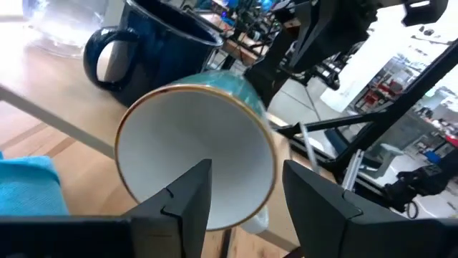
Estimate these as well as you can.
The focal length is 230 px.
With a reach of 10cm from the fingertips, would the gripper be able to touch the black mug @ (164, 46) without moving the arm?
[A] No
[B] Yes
[A]
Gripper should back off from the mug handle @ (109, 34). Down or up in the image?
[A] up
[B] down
[B]
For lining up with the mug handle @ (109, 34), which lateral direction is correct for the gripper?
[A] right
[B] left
[B]
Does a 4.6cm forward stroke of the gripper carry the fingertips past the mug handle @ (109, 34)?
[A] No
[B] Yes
[A]
